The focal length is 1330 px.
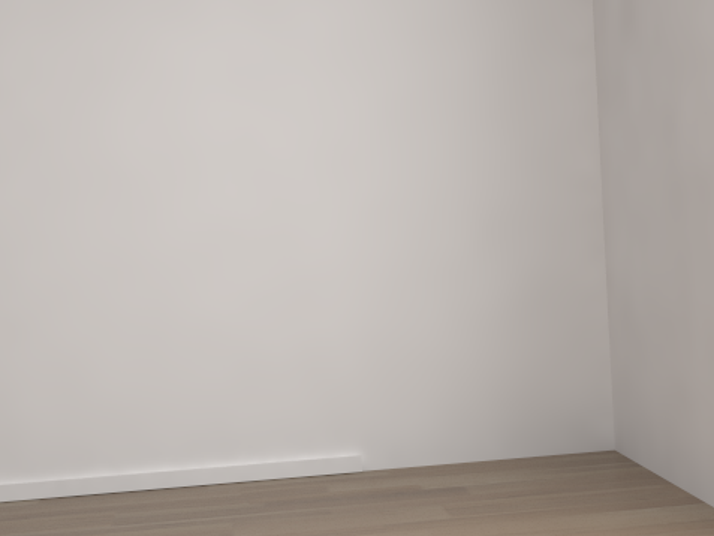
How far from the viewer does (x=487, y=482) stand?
15.5 feet

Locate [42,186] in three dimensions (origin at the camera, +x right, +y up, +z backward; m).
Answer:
(-1.15, 0.30, -4.91)

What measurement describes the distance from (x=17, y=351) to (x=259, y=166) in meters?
1.12

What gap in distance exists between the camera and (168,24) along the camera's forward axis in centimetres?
494

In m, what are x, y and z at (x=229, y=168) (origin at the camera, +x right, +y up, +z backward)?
(-0.47, 0.37, -4.98)

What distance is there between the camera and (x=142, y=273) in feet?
16.3

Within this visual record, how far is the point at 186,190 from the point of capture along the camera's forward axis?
196 inches

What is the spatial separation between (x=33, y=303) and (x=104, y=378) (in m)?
0.38

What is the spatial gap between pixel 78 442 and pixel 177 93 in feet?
4.40

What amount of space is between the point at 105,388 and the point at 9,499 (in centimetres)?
52

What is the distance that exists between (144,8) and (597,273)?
200 cm

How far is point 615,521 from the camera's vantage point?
405cm

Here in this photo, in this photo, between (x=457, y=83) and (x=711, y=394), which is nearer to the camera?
(x=711, y=394)

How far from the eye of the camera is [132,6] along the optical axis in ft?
16.1

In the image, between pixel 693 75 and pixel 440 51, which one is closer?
pixel 693 75

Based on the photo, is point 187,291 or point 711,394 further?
point 187,291

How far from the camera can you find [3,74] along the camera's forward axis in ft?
16.0

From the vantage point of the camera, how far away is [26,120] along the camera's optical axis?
4895mm

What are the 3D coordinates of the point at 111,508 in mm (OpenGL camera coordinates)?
(-858, -841, -4701)

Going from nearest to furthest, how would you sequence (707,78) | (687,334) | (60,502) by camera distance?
(707,78)
(687,334)
(60,502)

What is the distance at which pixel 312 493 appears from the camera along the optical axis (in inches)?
187

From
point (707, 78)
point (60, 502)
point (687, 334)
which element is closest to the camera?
point (707, 78)

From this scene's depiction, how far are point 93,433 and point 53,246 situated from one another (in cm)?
71
